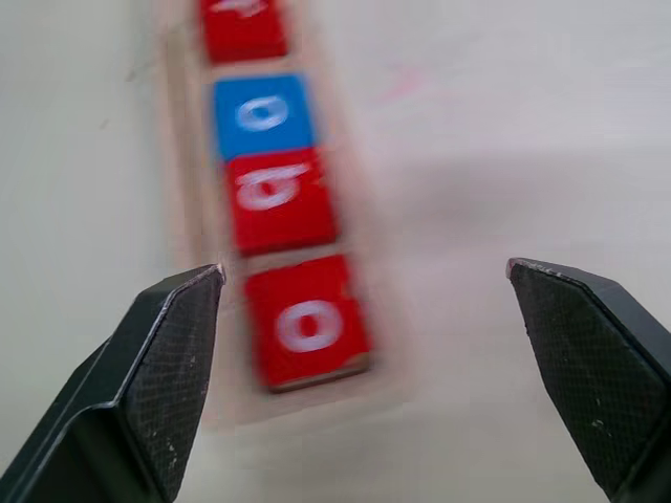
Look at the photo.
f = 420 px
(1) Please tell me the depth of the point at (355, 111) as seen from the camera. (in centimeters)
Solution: 14.4
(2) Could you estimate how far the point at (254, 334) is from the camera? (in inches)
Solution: 4.5
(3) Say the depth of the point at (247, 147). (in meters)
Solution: 0.132
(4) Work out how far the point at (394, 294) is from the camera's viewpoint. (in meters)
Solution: 0.120
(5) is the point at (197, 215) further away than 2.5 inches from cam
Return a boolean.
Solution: True
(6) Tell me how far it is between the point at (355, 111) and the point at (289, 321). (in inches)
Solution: 3.0
